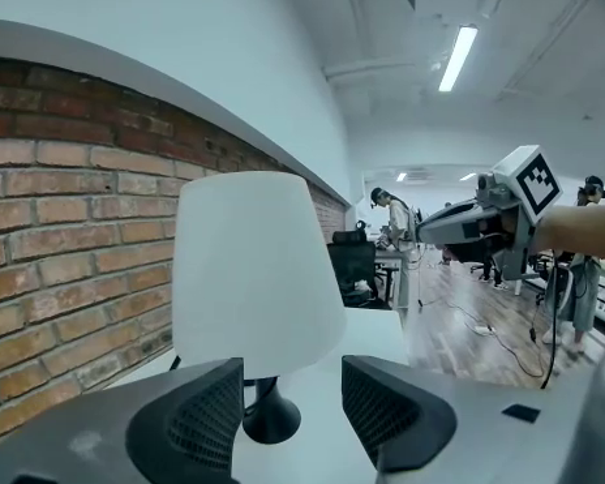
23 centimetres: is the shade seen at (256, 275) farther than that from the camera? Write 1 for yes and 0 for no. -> 0
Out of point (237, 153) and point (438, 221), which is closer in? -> The nearer one is point (438, 221).
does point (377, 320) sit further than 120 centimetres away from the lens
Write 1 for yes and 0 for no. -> 0
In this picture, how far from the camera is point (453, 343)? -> 145.1 centimetres, roughly.
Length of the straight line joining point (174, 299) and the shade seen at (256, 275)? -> Roughly 8.9 centimetres in a straight line.
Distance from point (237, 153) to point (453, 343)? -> They're about 222.3 centimetres apart.
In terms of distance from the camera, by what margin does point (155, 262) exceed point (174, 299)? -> Something like 27.2 centimetres.
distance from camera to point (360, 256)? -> That's 188.8 centimetres.
